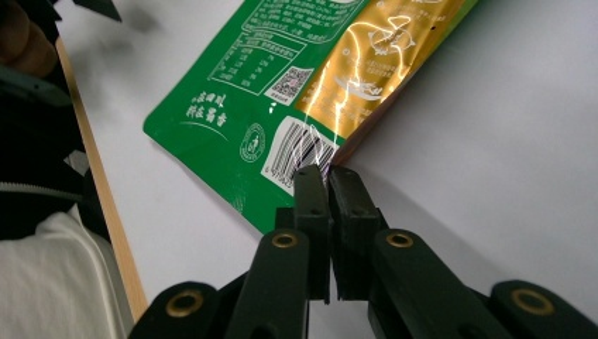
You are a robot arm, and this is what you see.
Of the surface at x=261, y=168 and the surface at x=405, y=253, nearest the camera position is the surface at x=405, y=253.
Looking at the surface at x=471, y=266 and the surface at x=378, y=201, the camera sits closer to the surface at x=471, y=266.
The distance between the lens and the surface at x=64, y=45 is 0.346 m.
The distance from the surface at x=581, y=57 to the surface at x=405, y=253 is 0.111 m.
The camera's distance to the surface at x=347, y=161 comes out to 0.126 m.
